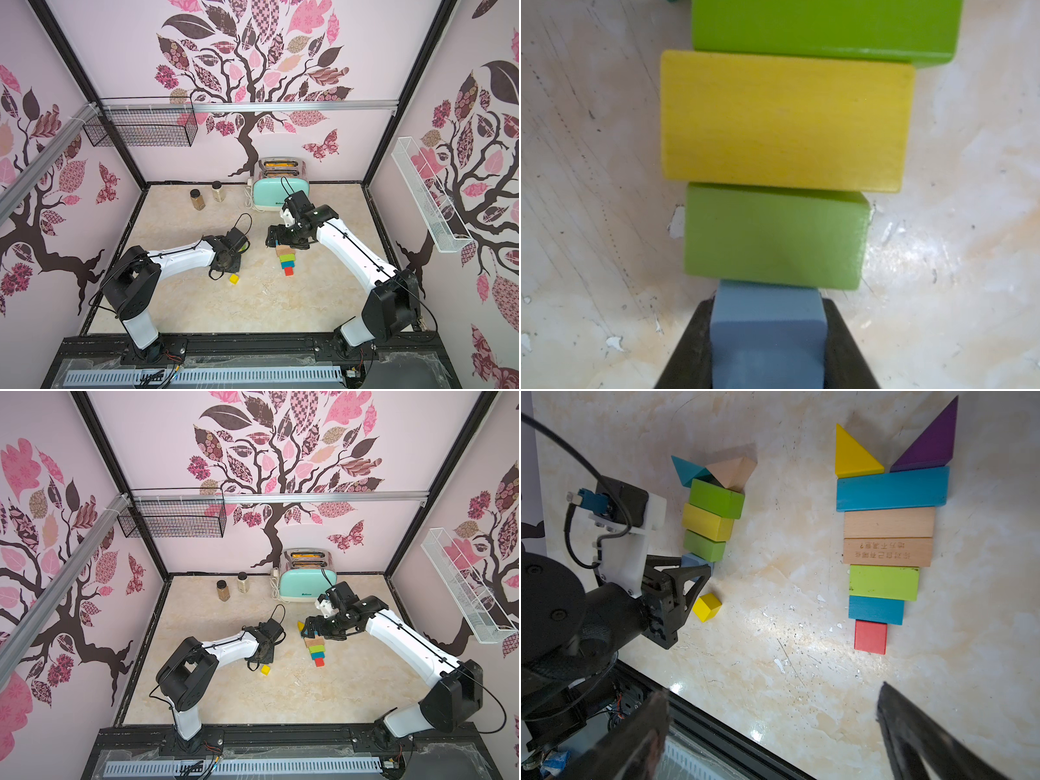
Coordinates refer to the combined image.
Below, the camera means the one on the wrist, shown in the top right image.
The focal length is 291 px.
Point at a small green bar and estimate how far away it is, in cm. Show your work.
Location: (775, 238)
Edges: (683, 231), (865, 242)
Apparent size = √((865 − 683)² + (242 − 231)²) = 182 px
Physical size ≈ 4.8 cm
Distance = focal length × physical size ÷ apparent size = 291 × 4.8 ÷ 182 = 7.7 cm
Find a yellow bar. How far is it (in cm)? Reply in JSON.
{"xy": [784, 120], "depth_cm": 6.8}
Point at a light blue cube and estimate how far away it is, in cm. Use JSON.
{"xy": [766, 336], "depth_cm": 7.2}
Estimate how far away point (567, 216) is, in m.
0.104
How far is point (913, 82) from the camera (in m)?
0.065
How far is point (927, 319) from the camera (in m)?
0.108
